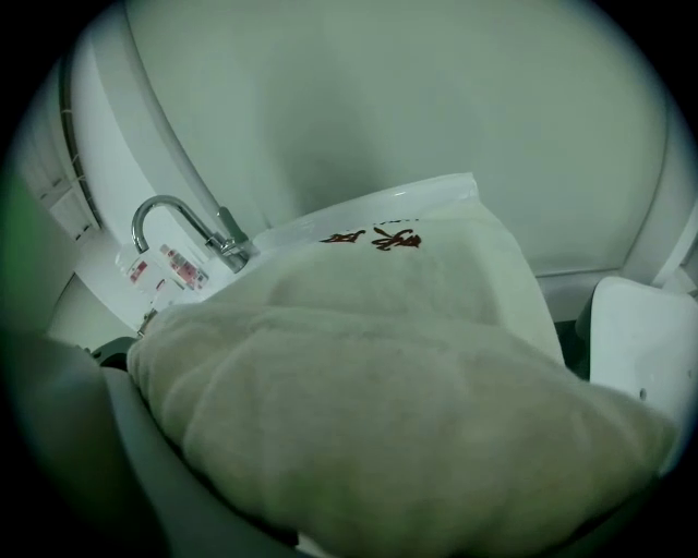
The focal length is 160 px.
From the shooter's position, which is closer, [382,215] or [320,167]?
[382,215]

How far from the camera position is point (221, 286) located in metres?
0.369

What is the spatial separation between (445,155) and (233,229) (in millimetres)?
473

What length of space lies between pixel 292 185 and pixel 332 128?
18.1 cm

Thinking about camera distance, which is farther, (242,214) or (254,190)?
(242,214)

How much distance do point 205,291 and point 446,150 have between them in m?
0.705

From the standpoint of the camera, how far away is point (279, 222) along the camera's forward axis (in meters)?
0.495

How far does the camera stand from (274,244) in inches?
14.54

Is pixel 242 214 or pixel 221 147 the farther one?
pixel 242 214

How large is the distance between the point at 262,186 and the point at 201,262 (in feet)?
1.228

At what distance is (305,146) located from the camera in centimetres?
31.3

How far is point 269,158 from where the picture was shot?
345 millimetres

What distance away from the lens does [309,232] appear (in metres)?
0.339

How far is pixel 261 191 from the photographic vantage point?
0.422m

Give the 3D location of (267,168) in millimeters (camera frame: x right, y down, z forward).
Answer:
(-222, -294, 365)

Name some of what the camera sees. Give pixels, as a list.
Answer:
- bag [382, 414]

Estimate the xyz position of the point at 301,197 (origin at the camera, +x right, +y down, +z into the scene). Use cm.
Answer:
(-13.5, -22.1, 41.6)

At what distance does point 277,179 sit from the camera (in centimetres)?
38.6
